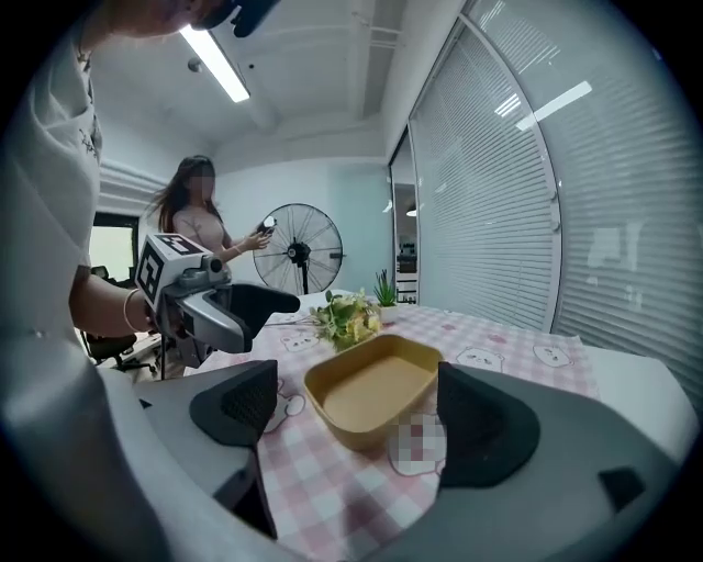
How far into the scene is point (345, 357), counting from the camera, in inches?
8.8 inches

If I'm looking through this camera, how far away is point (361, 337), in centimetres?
27.9 centimetres

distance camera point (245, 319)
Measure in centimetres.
20.5 centimetres

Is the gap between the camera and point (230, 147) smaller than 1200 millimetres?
no

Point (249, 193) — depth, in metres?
2.165 metres

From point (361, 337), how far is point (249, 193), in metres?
2.882 metres

